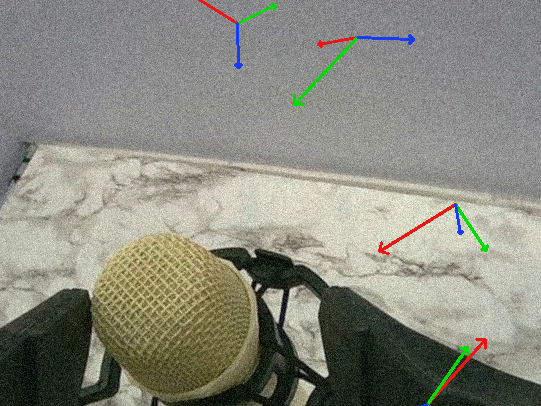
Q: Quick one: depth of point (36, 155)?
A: 68 cm.
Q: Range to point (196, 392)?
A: 15 cm.
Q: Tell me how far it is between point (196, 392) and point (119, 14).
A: 38 cm.
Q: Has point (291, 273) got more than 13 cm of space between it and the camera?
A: Yes.
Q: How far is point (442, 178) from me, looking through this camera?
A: 50 cm.
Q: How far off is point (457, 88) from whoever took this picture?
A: 40 cm.
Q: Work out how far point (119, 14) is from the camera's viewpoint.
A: 44 cm.
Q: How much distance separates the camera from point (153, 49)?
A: 47 cm.
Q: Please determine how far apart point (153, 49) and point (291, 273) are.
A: 34 cm.
